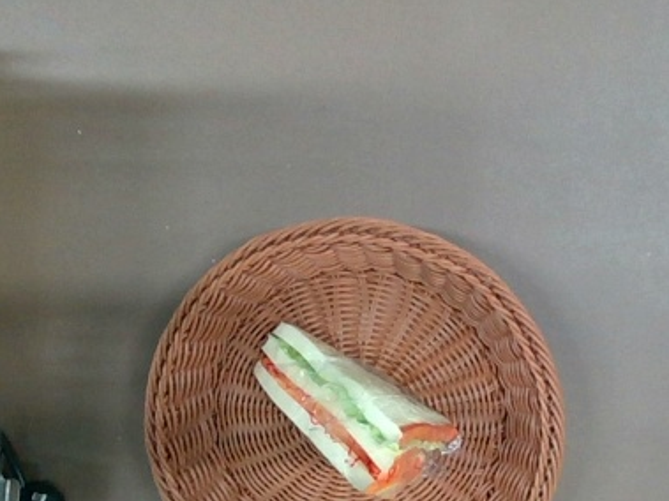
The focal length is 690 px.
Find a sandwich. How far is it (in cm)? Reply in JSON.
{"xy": [380, 436], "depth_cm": 40.3}
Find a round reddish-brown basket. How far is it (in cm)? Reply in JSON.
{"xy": [387, 291], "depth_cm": 49.9}
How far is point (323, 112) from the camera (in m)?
0.496
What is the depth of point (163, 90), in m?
0.500
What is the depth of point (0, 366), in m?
0.538
